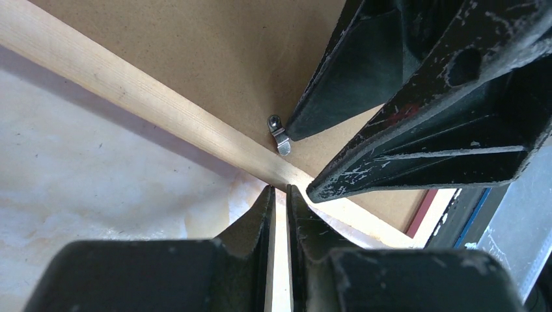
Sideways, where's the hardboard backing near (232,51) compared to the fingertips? 0.9 in to the left
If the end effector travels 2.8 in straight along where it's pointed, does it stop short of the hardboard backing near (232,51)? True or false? False
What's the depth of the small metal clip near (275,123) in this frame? 5.8 in
